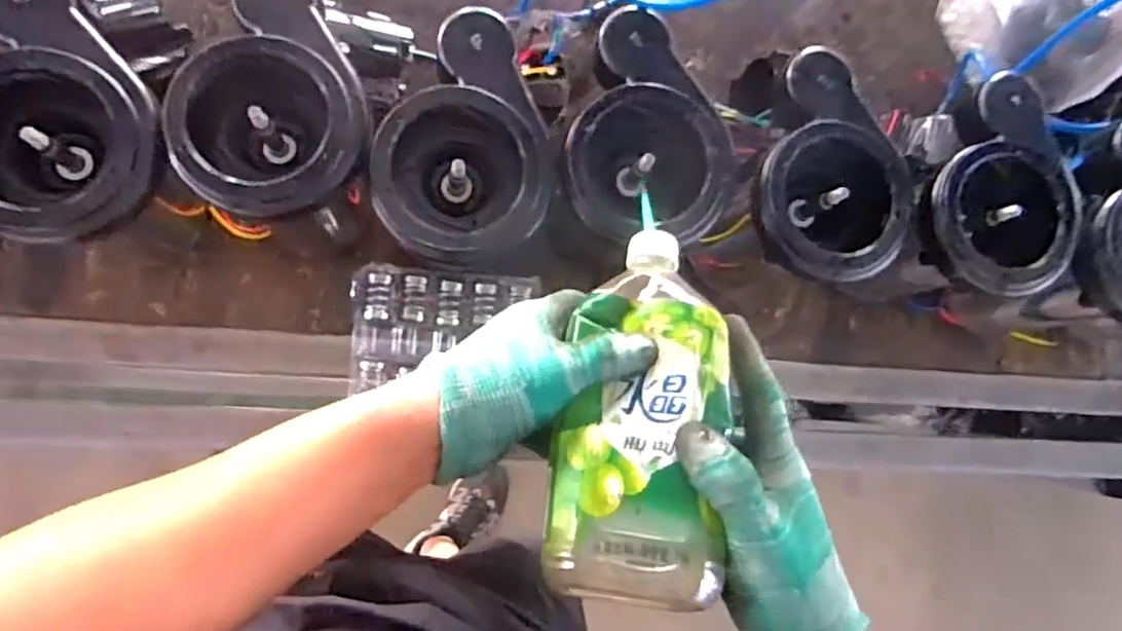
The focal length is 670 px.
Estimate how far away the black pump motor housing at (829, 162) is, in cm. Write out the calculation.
Endpoints: (831, 50), (831, 284)
Real size ≈ 18.1 cm
Apparent size = 284 - 50 = 234 px
Depth = focal length · real size / apparent size = 670 · 18.1 / 234 = 51.8 cm
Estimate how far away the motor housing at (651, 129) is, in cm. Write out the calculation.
Endpoints: (623, 7), (623, 245)
Real size ≈ 17.2 cm
Apparent size = 245 - 7 = 238 px
Depth = focal length · real size / apparent size = 670 · 17.2 / 238 = 48.4 cm
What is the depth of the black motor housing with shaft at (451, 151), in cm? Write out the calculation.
Endpoints: (466, 6), (464, 267)
Real size ≈ 18.0 cm
Apparent size = √((466 - 464)² + (267 - 6)²) = 261 px
Depth = focal length · real size / apparent size = 670 · 18.0 / 261 = 46.2 cm
